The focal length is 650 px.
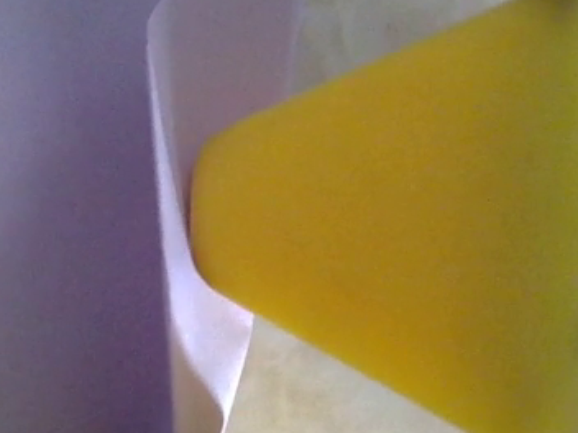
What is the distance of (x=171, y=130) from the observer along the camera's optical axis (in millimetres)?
105

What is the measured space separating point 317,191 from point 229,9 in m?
0.074

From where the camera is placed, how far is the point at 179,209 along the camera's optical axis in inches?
3.97

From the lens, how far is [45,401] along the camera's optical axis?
8.5cm

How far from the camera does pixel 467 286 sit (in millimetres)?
49

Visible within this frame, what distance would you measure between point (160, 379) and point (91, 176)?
3.3cm

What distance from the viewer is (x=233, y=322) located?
0.109m

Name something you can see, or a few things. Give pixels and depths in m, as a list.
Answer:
- pale lavender paper (28, 164): 0.089 m

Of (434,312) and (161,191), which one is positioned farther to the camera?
(161,191)

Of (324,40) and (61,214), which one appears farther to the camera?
(324,40)

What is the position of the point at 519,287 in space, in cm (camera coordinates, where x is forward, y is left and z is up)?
(4.7, -1.6, -0.5)

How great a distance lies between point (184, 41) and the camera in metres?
0.112

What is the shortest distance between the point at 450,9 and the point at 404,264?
0.142 m

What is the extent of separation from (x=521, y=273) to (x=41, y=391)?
0.218 ft

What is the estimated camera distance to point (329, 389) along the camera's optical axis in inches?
4.92

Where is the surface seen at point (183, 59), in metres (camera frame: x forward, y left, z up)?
(0.111, 0.018, 0.027)

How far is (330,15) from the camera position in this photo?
0.473ft

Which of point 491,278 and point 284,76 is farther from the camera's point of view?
point 284,76
